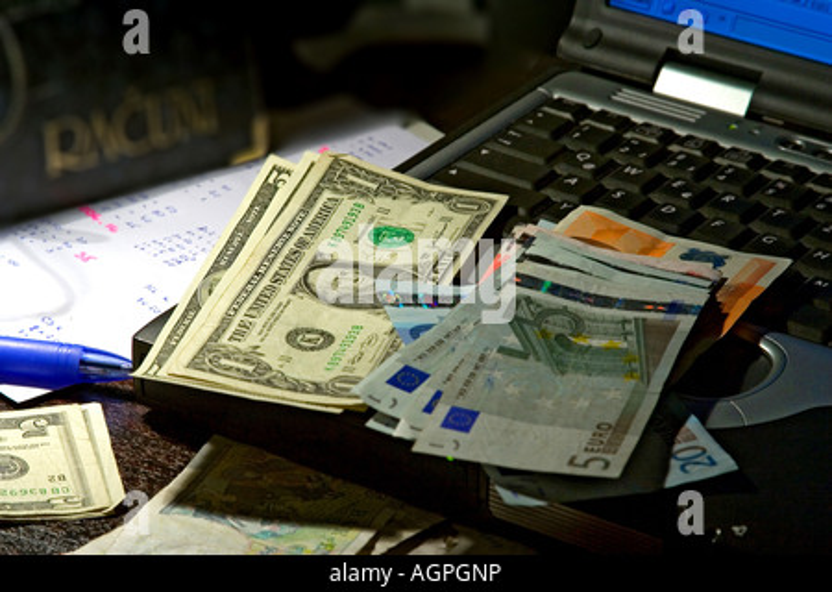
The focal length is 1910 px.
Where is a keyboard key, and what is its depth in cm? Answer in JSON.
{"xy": [489, 185], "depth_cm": 72.8}
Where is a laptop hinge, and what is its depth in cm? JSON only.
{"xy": [705, 87], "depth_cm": 78.5}
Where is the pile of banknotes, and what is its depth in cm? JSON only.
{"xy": [452, 315], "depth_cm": 64.8}
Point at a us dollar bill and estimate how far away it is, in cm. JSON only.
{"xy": [328, 283], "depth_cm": 68.0}
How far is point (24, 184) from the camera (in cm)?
80.6
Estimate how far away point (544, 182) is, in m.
0.729
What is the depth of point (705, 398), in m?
0.623
